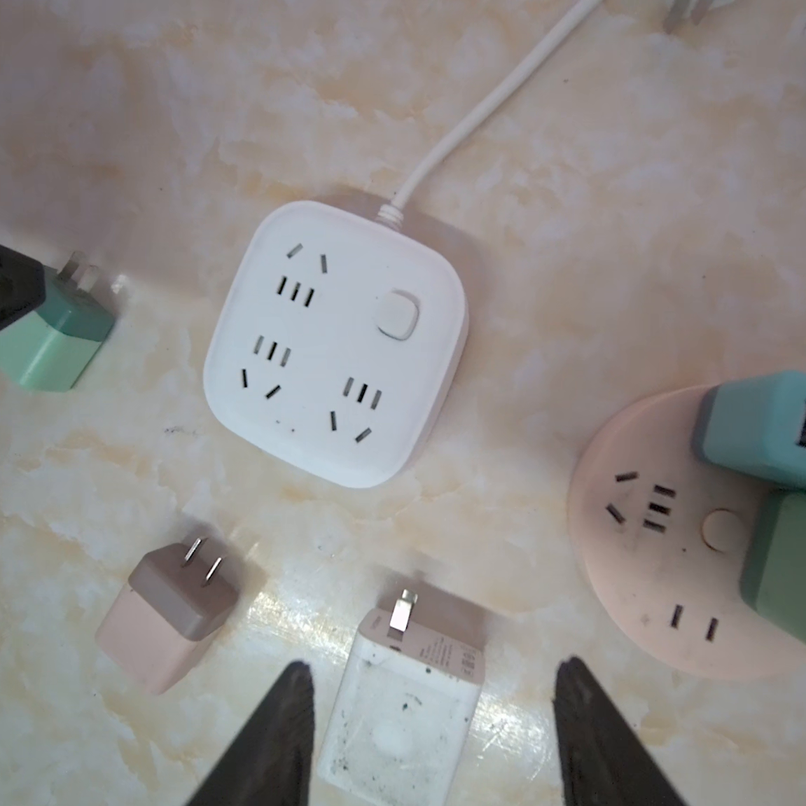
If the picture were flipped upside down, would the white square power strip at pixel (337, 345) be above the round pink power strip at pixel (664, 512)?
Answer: no
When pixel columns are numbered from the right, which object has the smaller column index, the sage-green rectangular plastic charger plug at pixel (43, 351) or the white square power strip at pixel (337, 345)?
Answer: the white square power strip
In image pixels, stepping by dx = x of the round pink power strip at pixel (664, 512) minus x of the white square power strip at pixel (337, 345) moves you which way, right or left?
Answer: right
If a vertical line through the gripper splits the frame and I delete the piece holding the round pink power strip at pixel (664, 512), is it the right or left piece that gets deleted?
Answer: right
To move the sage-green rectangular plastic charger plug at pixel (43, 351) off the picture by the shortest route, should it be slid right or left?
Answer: left
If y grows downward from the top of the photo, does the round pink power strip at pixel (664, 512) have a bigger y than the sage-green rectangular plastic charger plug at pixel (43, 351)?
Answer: yes
